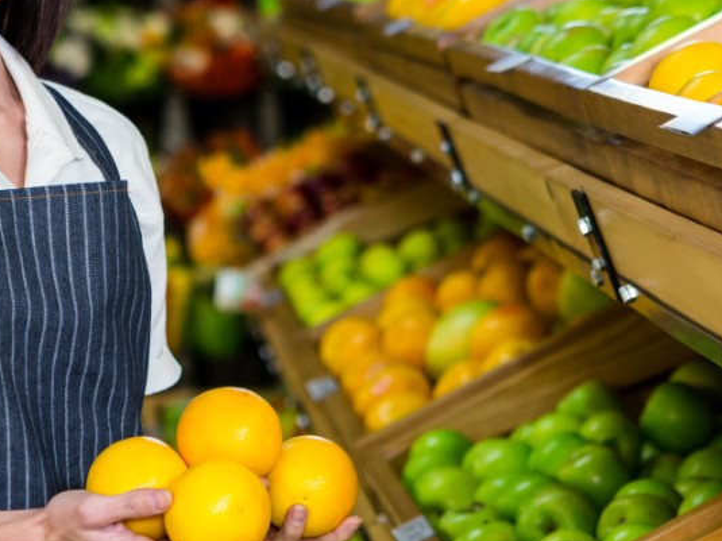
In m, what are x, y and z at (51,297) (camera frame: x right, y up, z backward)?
(-0.30, -0.03, -1.50)

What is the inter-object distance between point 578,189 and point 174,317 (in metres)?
2.99

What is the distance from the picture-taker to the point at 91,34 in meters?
5.09

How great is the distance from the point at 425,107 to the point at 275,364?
3.68 ft

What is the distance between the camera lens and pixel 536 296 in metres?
2.65

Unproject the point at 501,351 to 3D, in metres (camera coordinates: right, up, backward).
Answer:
(0.23, -0.13, -2.49)

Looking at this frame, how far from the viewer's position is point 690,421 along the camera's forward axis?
6.57ft

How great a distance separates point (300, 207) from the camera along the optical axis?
13.1 feet

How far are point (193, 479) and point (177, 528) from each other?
4cm

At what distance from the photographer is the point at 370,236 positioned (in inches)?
141

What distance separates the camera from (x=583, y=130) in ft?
5.18

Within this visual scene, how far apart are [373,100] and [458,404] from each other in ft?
2.13

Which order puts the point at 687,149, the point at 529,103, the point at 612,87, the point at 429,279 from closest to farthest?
the point at 687,149 → the point at 612,87 → the point at 529,103 → the point at 429,279

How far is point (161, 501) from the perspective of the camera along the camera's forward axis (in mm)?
1259

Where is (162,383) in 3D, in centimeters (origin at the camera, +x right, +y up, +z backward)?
(-23, -13, -177)

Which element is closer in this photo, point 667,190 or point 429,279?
point 667,190

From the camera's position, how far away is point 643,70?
158 cm

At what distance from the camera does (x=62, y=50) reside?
496 centimetres

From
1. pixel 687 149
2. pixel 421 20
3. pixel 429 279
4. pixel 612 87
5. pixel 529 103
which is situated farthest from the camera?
pixel 429 279

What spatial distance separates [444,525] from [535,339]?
21.9 inches

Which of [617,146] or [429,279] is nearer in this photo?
[617,146]

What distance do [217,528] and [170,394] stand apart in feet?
10.2
